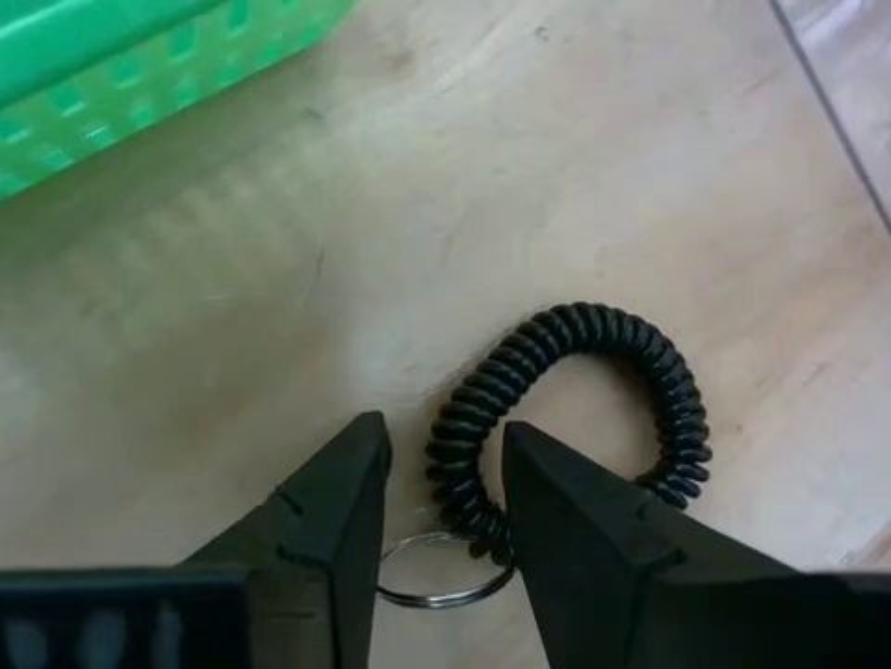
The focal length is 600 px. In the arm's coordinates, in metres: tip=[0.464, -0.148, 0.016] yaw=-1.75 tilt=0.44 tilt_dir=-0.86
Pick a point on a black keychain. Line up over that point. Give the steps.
Black keychain: pixel (581, 419)
Going straight down, the gripper lands at: (446, 445)
Offset right in the picture ≈ 0.025 m
Offset up in the picture ≈ 0.003 m
Picture right, in the arm's axes = (cos(yaw), sin(yaw)) = (cos(-1.75), sin(-1.75)) = (-0.178, -0.984)
Picture up, in the arm's axes = (-sin(yaw), cos(yaw)) = (0.984, -0.178)
Move = offset right × picture right + offset up × picture up = 0.025 × (-0.178, -0.984) + 0.003 × (0.984, -0.178) = (-0.001, -0.025) m
New position = tip + move = (0.464, -0.148) + (-0.001, -0.025) = (0.463, -0.173) m
Distance to move = √((-0.001)² + (-0.025)²) = 0.025 m
Lined up already (within 0.02 m)? 0.025 ≥ 0.02, so no
